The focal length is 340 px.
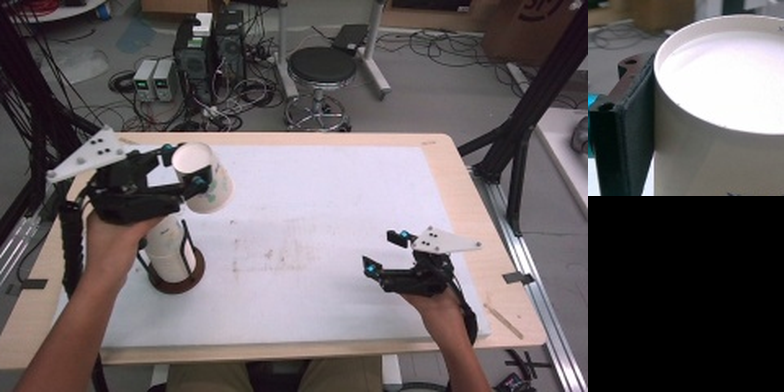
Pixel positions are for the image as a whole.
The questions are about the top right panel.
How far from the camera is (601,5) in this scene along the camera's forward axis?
9.345ft

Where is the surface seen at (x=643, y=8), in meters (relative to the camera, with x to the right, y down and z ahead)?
(-0.332, -0.714, 2.715)

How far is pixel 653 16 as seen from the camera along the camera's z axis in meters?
2.663

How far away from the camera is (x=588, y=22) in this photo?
111.12 inches

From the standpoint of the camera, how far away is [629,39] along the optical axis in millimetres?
2635

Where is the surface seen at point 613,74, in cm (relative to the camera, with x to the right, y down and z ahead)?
(-43.5, -14.8, 213.4)

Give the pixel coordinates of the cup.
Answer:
(758, 144)

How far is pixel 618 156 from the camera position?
0.258ft

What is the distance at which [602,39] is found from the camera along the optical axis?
103.19 inches

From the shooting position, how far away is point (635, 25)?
2891 millimetres

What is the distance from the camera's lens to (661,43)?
258.7 cm
